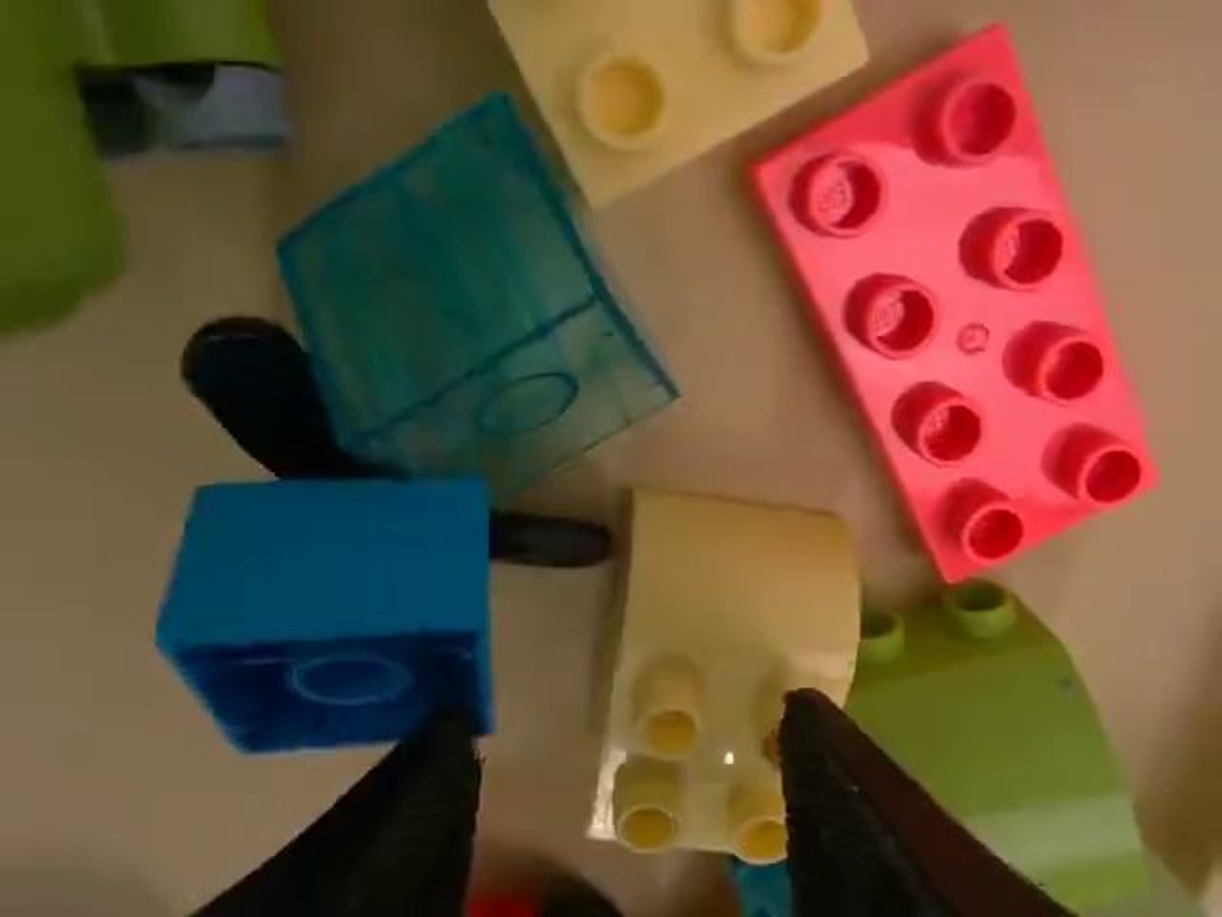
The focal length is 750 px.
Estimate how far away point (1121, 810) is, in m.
0.095
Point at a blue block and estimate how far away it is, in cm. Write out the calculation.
Pixel: (329, 606)
Edges: (157, 620), (487, 613)
Apparent size = sqrt((487 - 157)^2 + (620 - 613)^2) = 330 px
Actual size: about 3.5 cm
Distance from the camera = focal length * actual size / apparent size = 750 * 3.5 / 330 = 8.0 cm
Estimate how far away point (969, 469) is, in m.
0.099
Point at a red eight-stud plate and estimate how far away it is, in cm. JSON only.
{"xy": [967, 306], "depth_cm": 9.1}
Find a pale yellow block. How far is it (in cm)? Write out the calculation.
Pixel: (743, 595)
Edges: (703, 850), (751, 502)
Apparent size = sqrt((751 - 703)^2 + (850 - 502)^2) = 351 px
Actual size: about 4.8 cm
Distance from the camera = focal length * actual size / apparent size = 750 * 4.8 / 351 = 10.3 cm
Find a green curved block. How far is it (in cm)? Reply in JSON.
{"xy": [1012, 736], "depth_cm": 9.9}
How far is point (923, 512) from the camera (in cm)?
10.1
